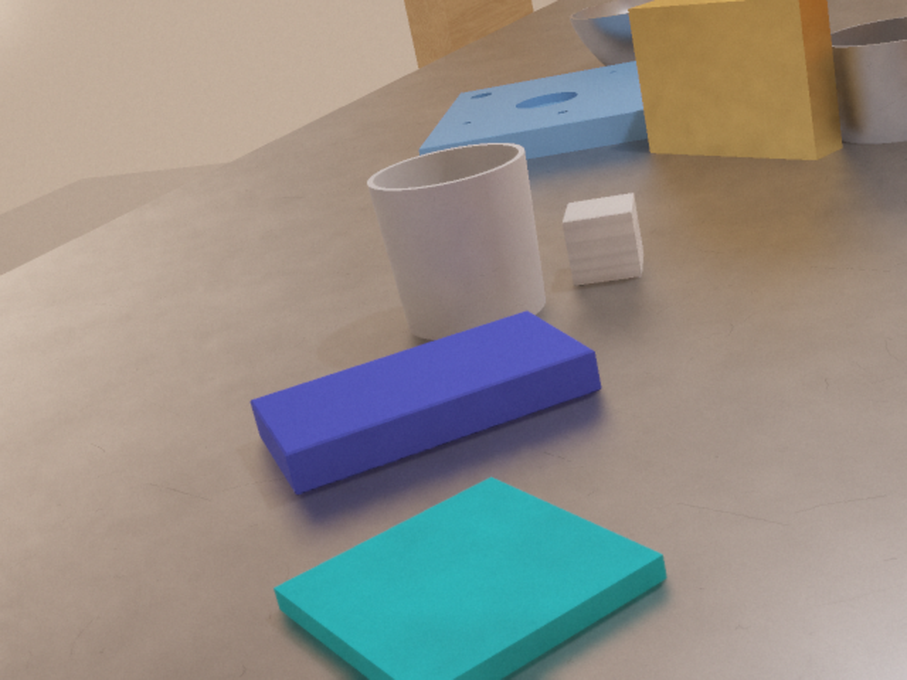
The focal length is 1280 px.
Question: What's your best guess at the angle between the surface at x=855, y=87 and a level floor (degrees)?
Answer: 87

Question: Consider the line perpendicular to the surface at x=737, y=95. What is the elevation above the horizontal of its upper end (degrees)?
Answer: 0

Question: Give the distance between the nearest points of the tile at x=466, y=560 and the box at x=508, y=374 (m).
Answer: 0.050

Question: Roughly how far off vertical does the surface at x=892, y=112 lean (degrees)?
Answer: 6

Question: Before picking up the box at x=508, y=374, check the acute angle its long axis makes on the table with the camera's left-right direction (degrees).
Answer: 20

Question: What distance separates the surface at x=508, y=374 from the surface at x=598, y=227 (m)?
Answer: 0.139

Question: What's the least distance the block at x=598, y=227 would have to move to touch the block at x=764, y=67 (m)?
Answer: 0.155

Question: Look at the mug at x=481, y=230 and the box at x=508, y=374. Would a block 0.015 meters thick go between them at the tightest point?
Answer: yes

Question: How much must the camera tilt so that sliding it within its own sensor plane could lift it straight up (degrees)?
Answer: 20

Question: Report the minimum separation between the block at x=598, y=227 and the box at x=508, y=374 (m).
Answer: 0.070

